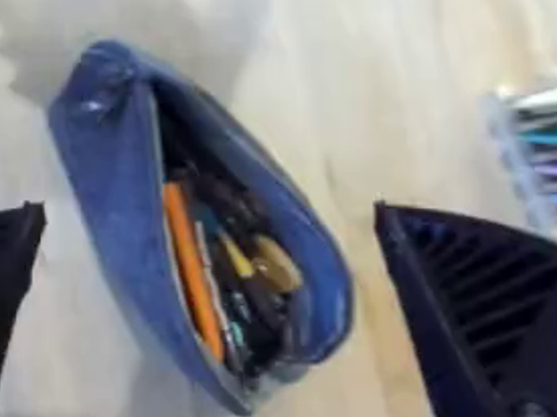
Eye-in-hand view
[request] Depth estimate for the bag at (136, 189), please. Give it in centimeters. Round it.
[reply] About 41 cm
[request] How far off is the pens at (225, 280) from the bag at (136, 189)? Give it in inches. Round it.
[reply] About 4 in
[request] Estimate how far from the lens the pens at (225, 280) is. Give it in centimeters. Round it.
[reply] About 46 cm
